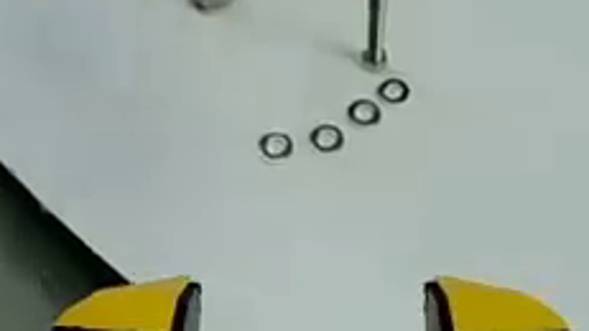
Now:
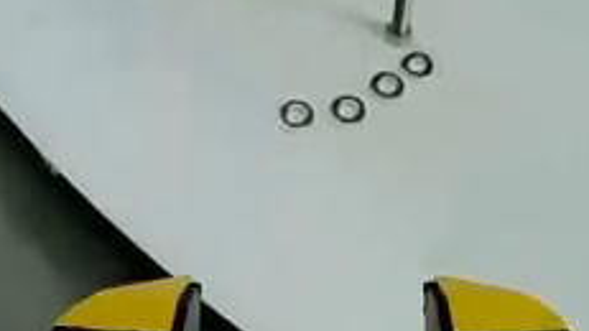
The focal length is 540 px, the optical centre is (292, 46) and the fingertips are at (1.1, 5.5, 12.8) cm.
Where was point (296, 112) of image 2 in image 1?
[276, 144]
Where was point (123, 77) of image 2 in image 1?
[106, 115]
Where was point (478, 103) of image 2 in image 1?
[456, 121]
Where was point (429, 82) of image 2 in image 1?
[406, 108]
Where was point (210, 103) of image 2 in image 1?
[191, 137]
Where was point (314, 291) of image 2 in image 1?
[303, 316]
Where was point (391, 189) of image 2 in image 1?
[373, 214]
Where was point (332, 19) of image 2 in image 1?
[309, 49]
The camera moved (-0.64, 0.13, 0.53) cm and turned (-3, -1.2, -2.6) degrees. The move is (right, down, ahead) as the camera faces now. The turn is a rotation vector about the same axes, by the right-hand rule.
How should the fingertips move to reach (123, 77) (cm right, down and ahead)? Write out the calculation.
In image 1: (106, 115)
Lens distortion: small
Without the rotation = (106, 115) rotated by (3, 1.2, 2.6) degrees = (117, 78)
Parallax in x = 117 - 123 = -6 px, too small to triangulate
Depth by eye ~ 31.9 cm
Right of the camera ~ -10.3 cm
Down from the camera ~ 1.9 cm
From the fingertips = (right, down, depth) - fingertips = (-10.3, 1.9, 31.9) - (1.1, 5.5, 12.8) = (-11.4, -3.6, 19.1) cm
Between the fingers? no
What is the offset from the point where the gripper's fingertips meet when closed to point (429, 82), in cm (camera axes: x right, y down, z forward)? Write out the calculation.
In image 1: (406, 108)
Lens distortion: small
Without the rotation = (406, 108) rotated by (3, 1.2, 2.6) degrees = (415, 85)
Parallax in x = 415 - 429 = -14 px
Pixels from centre = 415 - 292 = 123 px
Depth = (focal length * move right - pixels from centre * move ahead) / parallax = (540 * (-0.64) - 123 * 0.53) / (-14) = (-345.6 - 65.19) / (-14) = -410.79 / (-14) = 29.3 cm
Right of the camera ~ 7.7 cm
Down from the camera ~ 2.0 cm
From the fingertips = (right, down, depth) - fingertips = (7.7, 2.0, 29.3) - (1.1, 5.5, 12.8) = (6.6, -3.5, 16.5) cm
Between the fingers? no
